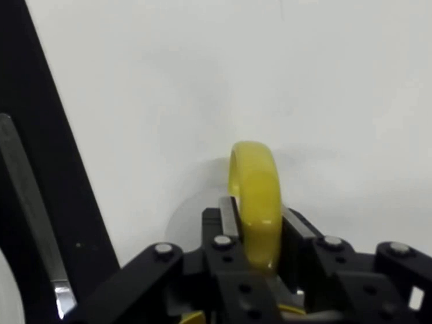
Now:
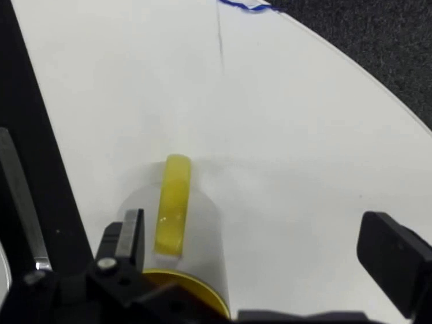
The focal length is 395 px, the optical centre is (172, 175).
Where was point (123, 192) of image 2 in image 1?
[158, 191]
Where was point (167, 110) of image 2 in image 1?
[211, 77]
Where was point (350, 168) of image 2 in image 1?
out of view
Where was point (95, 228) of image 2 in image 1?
[125, 241]
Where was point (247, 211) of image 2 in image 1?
[322, 208]
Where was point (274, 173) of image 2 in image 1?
[357, 154]
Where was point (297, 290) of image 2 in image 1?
hidden
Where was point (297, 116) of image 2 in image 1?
[389, 72]
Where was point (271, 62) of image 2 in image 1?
out of view
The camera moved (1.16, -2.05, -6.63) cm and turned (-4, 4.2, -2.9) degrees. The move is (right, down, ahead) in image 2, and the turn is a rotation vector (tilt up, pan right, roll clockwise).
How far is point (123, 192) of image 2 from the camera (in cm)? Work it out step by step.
In image 1: (158, 191)
Lens distortion: small
Corrected for the turn = (158, 191) rotated by (4, -4.2, 2.9) degrees = (129, 162)
Shift in y = 162 - 192 = -30 px
Pixels from centre = 162 - 175 = -13 px
Depth = (focal length * move down - pixels from centre * move ahead) / shift = (395 * (-2.05) - (-13) * (-6.63)) / (-30) = (-809.75 - 86.19) / (-30) = -895.94 / (-30) = 29.9 cm
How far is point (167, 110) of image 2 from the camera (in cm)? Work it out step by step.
In image 1: (211, 77)
Lens distortion: small
Corrected for the turn = (211, 77) rotated by (4, -4.2, 2.9) degrees = (188, 49)
Shift in y = 49 - 110 = -61 px
Pixels from centre = 49 - 175 = -126 px
Depth = (focal length * move down - pixels from centre * move ahead) / shift = (395 * (-2.05) - (-126) * (-6.63)) / (-61) = (-809.75 - 835.38) / (-61) = -1645.13 / (-61) = 27.0 cm
